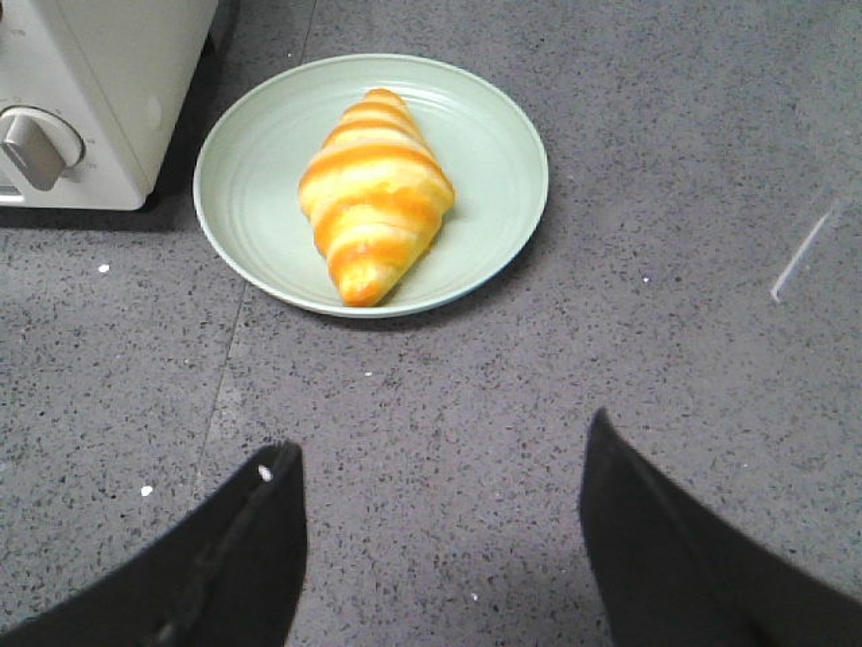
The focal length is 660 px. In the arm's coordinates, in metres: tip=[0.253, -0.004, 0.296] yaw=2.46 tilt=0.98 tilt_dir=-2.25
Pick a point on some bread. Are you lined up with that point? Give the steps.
Bread: pixel (375, 189)
Going straight down, the gripper lands: below the picture
Error right in the picture ≈ -0.030 m
Error up in the picture ≈ 0.201 m
Picture right, in the arm's axes = (cos(yaw), sin(yaw)) = (cos(2.46), sin(2.46)) = (-0.777, 0.630)
Picture up, in the arm's axes = (-sin(yaw), cos(yaw)) = (-0.630, -0.777)
Move = error right * picture right + error up * picture up = -0.030 * (-0.777, 0.630) + 0.201 * (-0.630, -0.777) = (-0.103, -0.175) m
New position = tip + move = (0.253, -0.004) + (-0.103, -0.175) = (0.150, -0.179) m
Length of the move = sqrt((-0.103)^2 + (-0.175)^2) = 0.203 m
Lined up (within 0.02 m)? 0.203 >= 0.02, so no
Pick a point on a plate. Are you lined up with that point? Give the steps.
Plate: pixel (259, 148)
Going straight down, the gripper lands: below the picture
Error right in the picture ≈ -0.105 m
Error up in the picture ≈ 0.271 m
Picture right, in the arm's axes = (cos(yaw), sin(yaw)) = (cos(2.46), sin(2.46)) = (-0.777, 0.630)
Picture up, in the arm's axes = (-sin(yaw), cos(yaw)) = (-0.630, -0.777)
Move = error right * picture right + error up * picture up = -0.105 * (-0.777, 0.630) + 0.271 * (-0.630, -0.777) = (-0.089, -0.277) m
New position = tip + move = (0.253, -0.004) + (-0.089, -0.277) = (0.164, -0.281) m
Length of the move = sqrt((-0.089)^2 + (-0.277)^2) = 0.291 m
Lined up (within 0.02 m)? 0.291 >= 0.02, so no
